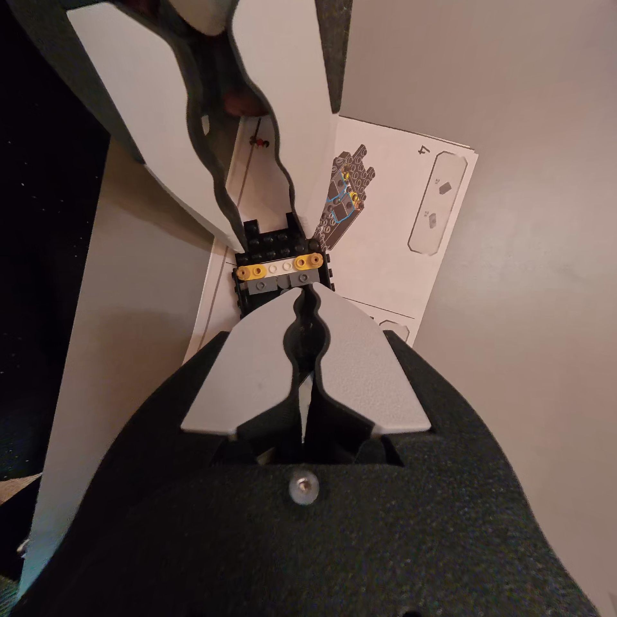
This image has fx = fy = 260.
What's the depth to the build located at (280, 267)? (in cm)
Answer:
14.5cm
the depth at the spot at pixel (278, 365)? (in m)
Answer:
0.082m
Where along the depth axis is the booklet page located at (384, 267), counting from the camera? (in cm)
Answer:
14.7cm
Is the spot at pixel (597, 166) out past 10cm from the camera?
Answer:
yep
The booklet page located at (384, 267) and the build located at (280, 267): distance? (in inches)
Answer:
2.3in
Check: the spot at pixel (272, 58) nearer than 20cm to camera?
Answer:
yep
